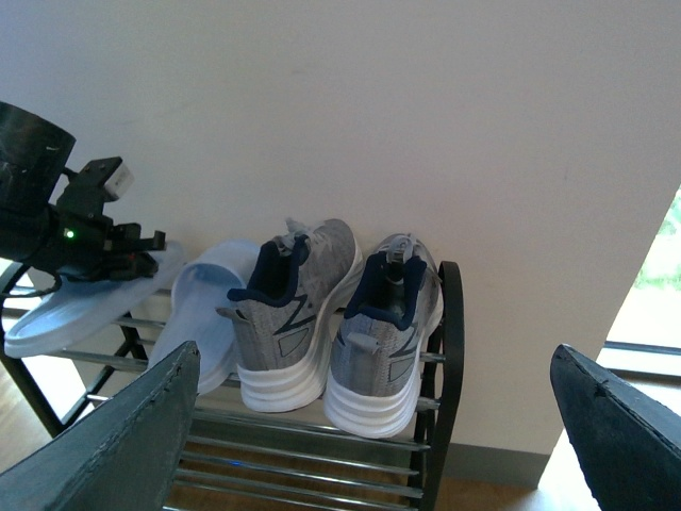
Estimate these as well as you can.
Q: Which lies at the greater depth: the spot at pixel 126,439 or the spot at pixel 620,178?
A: The spot at pixel 620,178
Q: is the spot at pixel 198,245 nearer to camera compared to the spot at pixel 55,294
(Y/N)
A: N
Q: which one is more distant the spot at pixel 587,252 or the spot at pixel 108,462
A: The spot at pixel 587,252
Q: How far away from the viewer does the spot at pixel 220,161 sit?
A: ~51.7 cm
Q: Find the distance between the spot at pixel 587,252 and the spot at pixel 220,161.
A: ~46.1 cm
